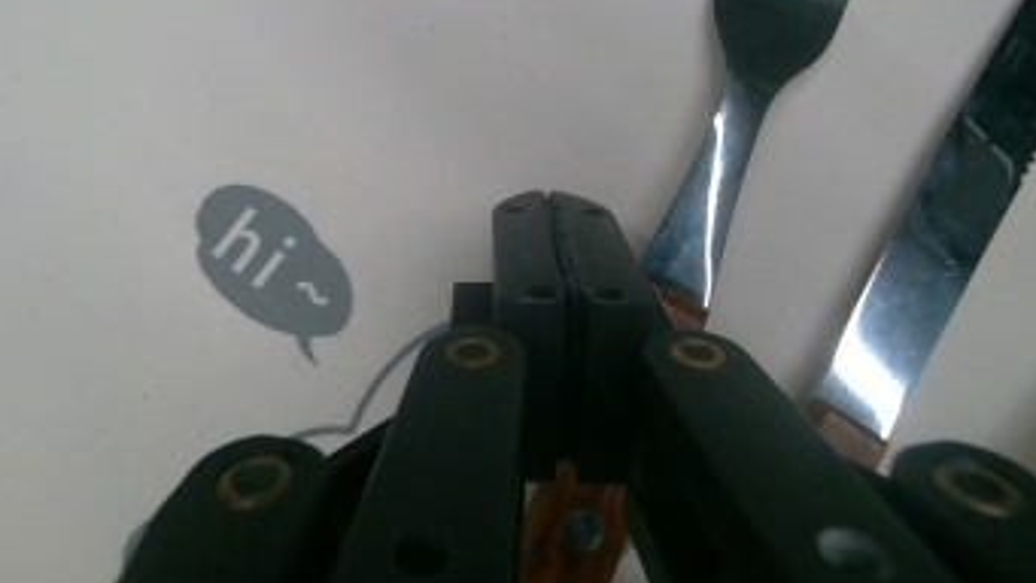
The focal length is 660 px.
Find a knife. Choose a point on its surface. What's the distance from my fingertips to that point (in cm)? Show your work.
Where the fingertips would meet: pixel (546, 272), depth ≈ 11.2 cm
Knife: pixel (1004, 122), depth ≈ 11.3 cm
Ahead = object depth - fingertip depth = 11.3 - 11.2 = 0.1 cm
Right of the fingertips ≈ 7.9 cm
Down from the fingertips ≈ -2.6 cm
Total distance = √(ahead² + right² + down²) = √(0.1² + 7.9² + (-2.6)²) = 8.3 cm
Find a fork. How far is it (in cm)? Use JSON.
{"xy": [779, 13], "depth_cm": 11.8}
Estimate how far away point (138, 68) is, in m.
0.116
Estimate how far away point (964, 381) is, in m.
0.105
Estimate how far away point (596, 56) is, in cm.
11.7
